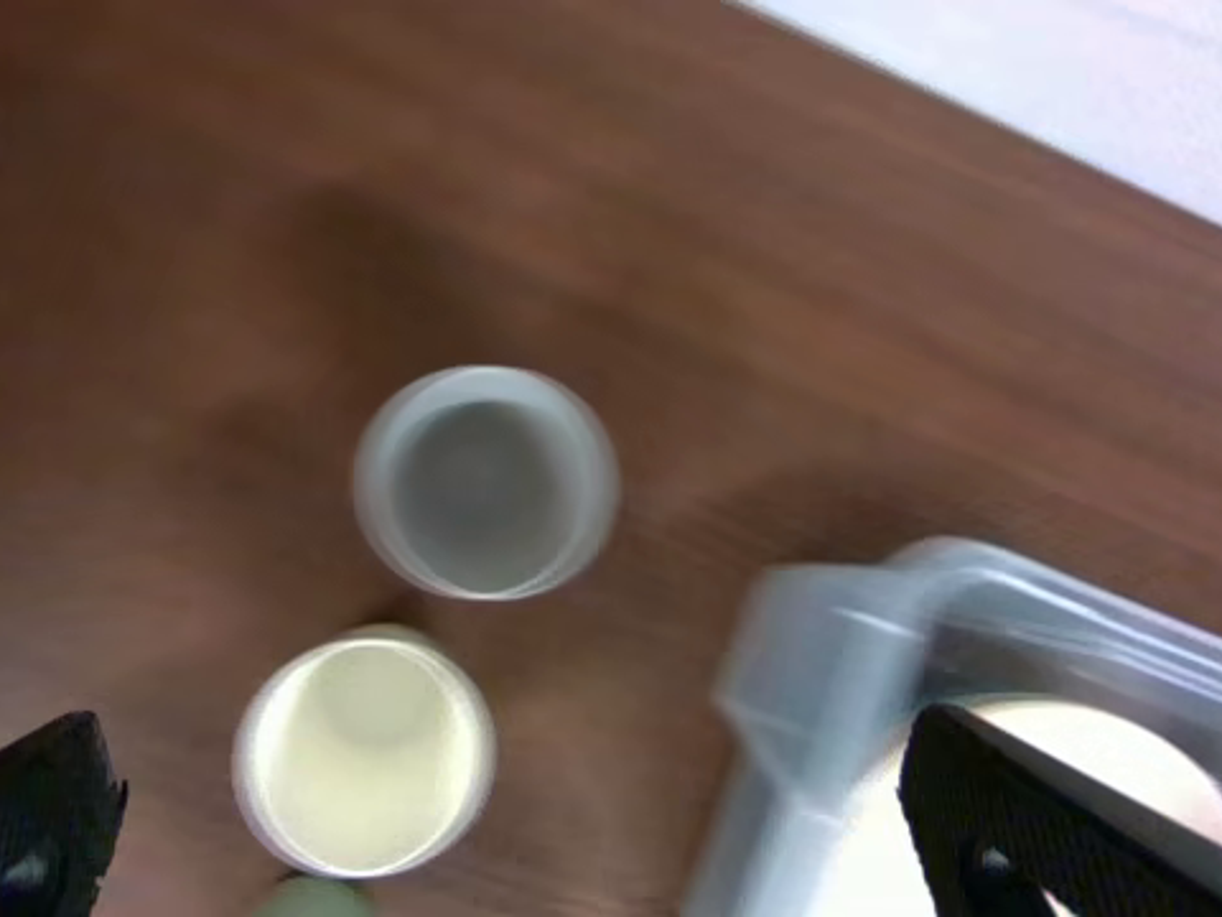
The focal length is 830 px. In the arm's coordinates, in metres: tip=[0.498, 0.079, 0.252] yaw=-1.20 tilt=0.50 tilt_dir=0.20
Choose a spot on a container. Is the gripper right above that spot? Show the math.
Container: pixel (955, 622)
Going straight down, the gripper lands at: (460, 561)
Error right in the picture ≈ 0.223 m
Error up in the picture ≈ -0.028 m
Picture right, in the arm's axes = (cos(yaw), sin(yaw)) = (cos(-1.20), sin(-1.20)) = (0.362, -0.932)
Picture up, in the arm's axes = (-sin(yaw), cos(yaw)) = (0.932, 0.362)
Move = error right × picture right + error up × picture up = 0.223 × (0.362, -0.932) + (-0.028) × (0.932, 0.362) = (0.055, -0.218) m
New position = tip + move = (0.498, 0.079) + (0.055, -0.218) = (0.553, -0.139) m
Distance to move = √(0.055² + (-0.218)²) = 0.225 m
Lined up (within 0.02 m)? 0.225 ≥ 0.02, so no
